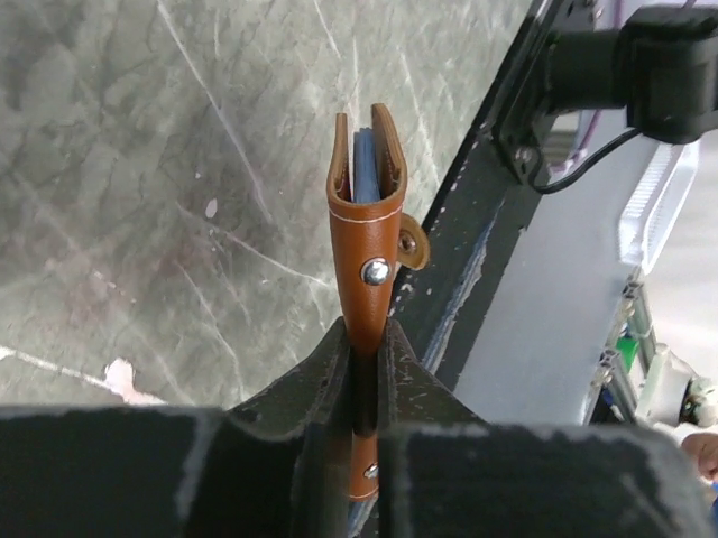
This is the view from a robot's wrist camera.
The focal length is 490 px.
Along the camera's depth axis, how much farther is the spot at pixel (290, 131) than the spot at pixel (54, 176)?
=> 2.6 inches.
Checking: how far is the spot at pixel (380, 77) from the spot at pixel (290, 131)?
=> 2.9 inches.
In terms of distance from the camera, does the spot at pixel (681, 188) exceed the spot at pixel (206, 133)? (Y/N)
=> Y.
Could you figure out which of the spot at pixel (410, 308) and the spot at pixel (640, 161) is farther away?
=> The spot at pixel (640, 161).
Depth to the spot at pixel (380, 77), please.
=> 10.9 inches.
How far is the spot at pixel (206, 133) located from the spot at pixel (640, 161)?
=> 26.3 inches.
